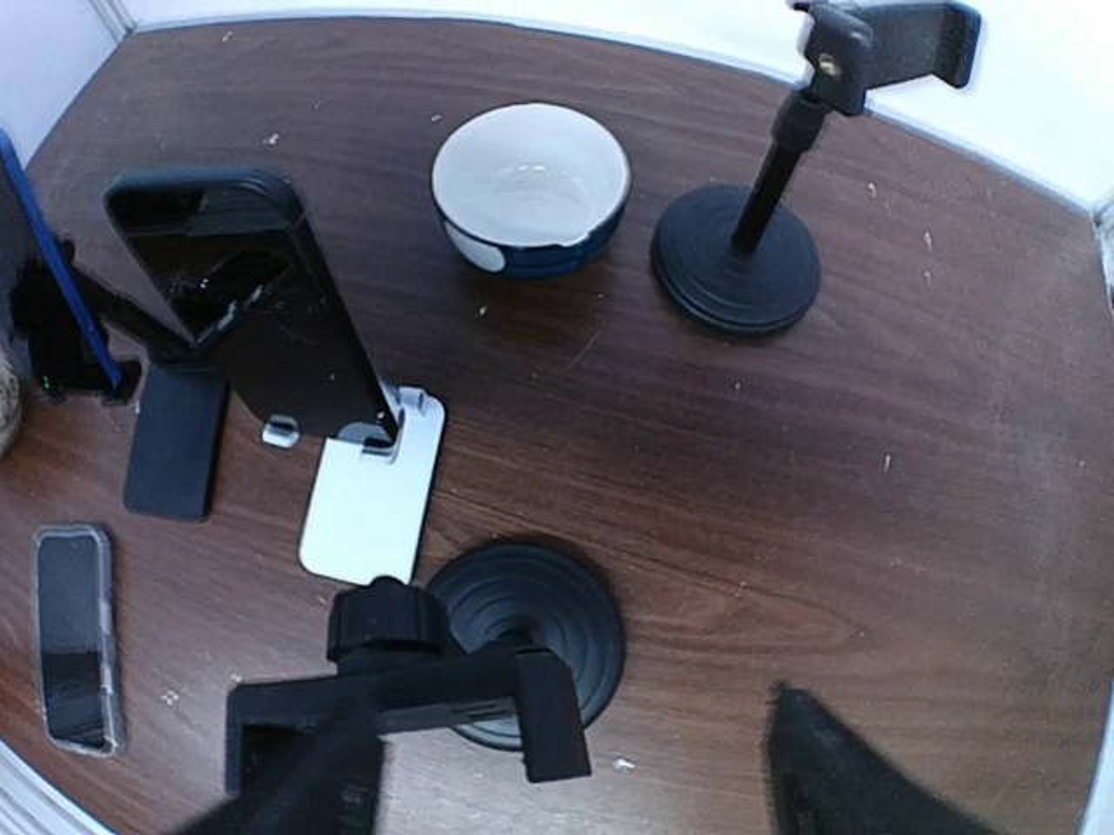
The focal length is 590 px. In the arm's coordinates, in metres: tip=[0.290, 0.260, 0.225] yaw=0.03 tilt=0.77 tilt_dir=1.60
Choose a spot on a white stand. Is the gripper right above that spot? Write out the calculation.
White stand: pixel (366, 517)
Spot straight below the gripper: (575, 729)
Gap right in the image ≈ -0.113 m
Gap up in the image ≈ 0.074 m
Image right, in the arm's axes = (cos(yaw), sin(yaw)) = (cos(0.03), sin(0.03)) = (1.000, 0.030)
Image up, in the arm's axes = (-sin(yaw), cos(yaw)) = (-0.030, 1.000)
Move = gap right × image right + gap up × image up = -0.113 × (1.000, 0.030) + 0.074 × (-0.030, 1.000) = (-0.115, 0.071) m
Target = tip + move = (0.290, 0.260) + (-0.115, 0.071) = (0.175, 0.331) m
Length of the move = √((-0.115)² + 0.071²) = 0.135 m
Lined up (within 0.02 m)? 0.135 ≥ 0.02, so no
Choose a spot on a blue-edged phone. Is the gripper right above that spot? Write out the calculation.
Blue-edged phone: pixel (53, 338)
Spot straight below the gripper: (575, 729)
Gap right in the image ≈ -0.234 m
Gap up in the image ≈ 0.123 m
Image right, in the arm's axes = (cos(yaw), sin(yaw)) = (cos(0.03), sin(0.03)) = (1.000, 0.030)
Image up, in the arm's axes = (-sin(yaw), cos(yaw)) = (-0.030, 1.000)
Move = gap right × image right + gap up × image up = -0.234 × (1.000, 0.030) + 0.123 × (-0.030, 1.000) = (-0.238, 0.116) m
Target = tip + move = (0.290, 0.260) + (-0.238, 0.116) = (0.052, 0.376) m
Length of the move = √((-0.238)² + 0.116²) = 0.265 m
Lined up (within 0.02 m)? 0.265 ≥ 0.02, so no
